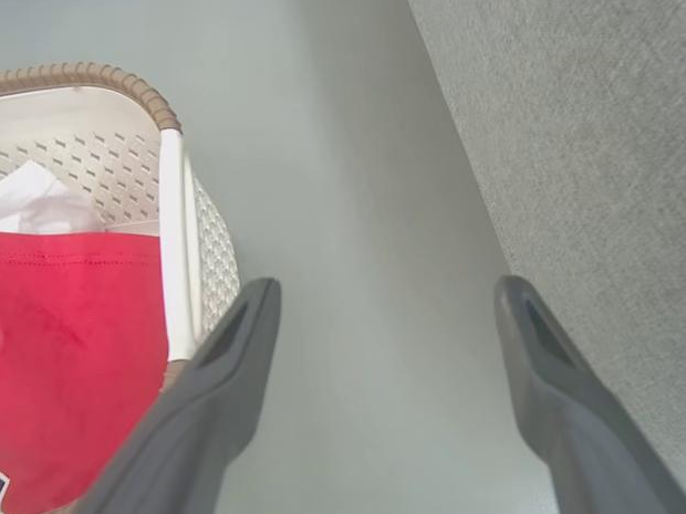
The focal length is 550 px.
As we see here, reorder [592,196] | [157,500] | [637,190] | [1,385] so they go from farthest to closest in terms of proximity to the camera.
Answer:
[1,385], [592,196], [637,190], [157,500]

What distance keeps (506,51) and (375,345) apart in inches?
9.52

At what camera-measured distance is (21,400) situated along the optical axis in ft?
0.893

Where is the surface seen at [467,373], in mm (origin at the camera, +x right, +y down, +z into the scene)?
(87, 81, 369)

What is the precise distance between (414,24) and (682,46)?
0.398 m

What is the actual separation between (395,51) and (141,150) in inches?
9.46

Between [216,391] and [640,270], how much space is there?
117 mm

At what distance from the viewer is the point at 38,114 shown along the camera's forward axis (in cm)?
31.9

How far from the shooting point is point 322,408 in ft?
1.242

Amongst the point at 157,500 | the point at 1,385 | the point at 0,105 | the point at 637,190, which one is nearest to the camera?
the point at 157,500

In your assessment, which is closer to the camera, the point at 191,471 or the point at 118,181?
the point at 191,471

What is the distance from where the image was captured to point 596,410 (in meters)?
0.072

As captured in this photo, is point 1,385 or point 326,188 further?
point 326,188

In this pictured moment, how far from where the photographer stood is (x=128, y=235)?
1.090 feet

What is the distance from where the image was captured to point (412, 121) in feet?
1.446

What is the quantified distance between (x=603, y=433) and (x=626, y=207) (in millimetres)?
90

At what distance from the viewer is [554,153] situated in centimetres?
17.2

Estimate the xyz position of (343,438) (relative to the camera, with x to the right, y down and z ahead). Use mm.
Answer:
(1, 124, 370)

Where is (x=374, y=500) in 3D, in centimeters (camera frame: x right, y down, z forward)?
(2.1, 16.1, 35.3)

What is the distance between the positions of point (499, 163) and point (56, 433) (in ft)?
0.814

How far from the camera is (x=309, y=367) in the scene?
0.389m

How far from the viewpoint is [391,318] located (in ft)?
1.281
